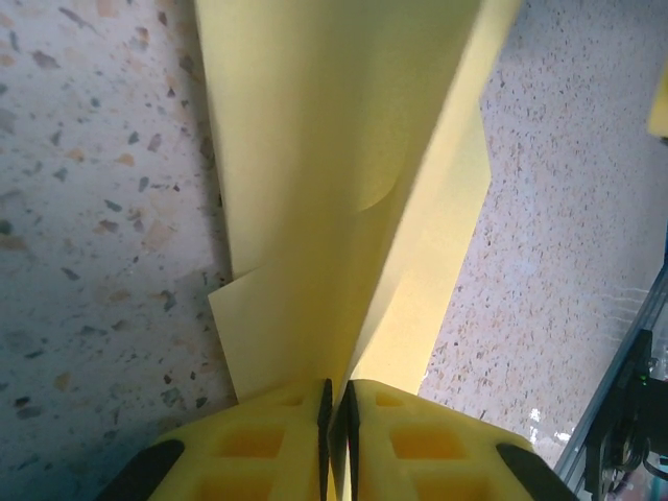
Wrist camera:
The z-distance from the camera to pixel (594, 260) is 0.270 m.
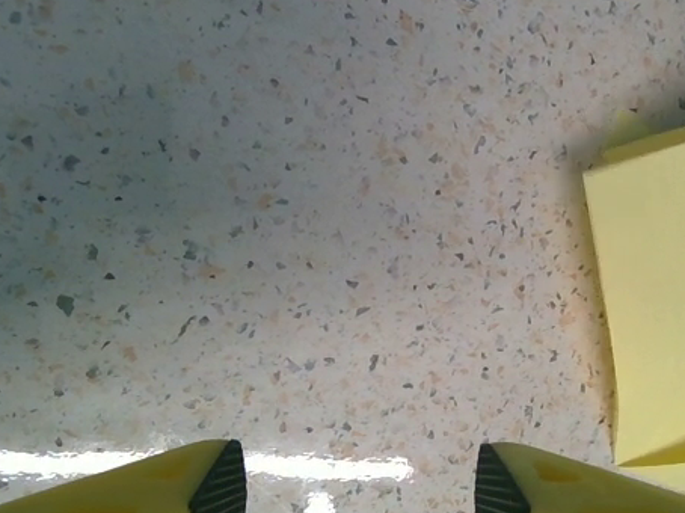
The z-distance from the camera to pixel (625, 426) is 0.185 m.
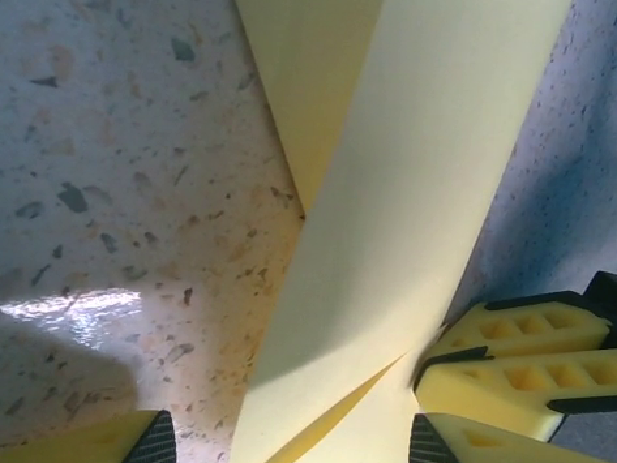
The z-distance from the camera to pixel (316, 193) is 0.106 m.
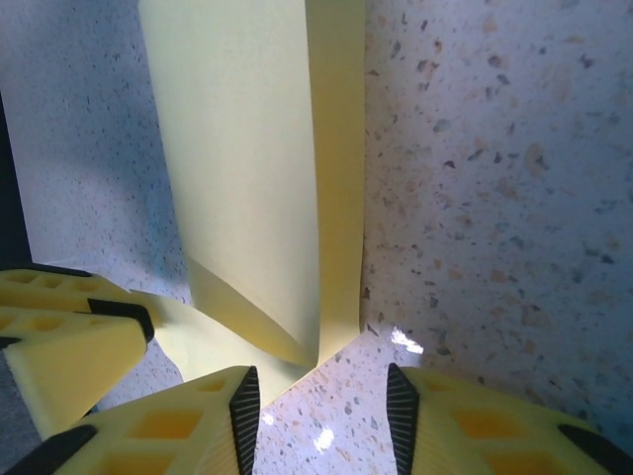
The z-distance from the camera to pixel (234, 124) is 0.112 m.
